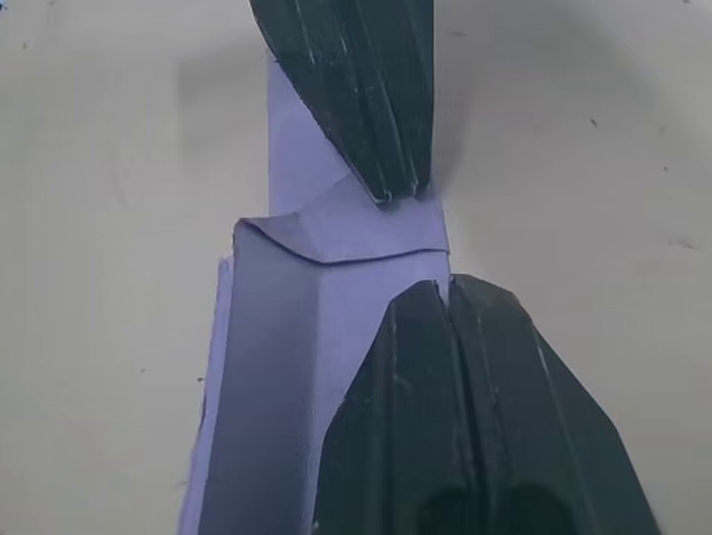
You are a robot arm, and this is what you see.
the spot at (442,448) z-depth ... 0.061 meters
the spot at (520,297) z-depth ... 0.101 meters
the spot at (649,146) z-depth ... 0.113 meters
the spot at (403,251) z-depth ... 0.110 meters
the spot at (664,157) z-depth ... 0.110 meters
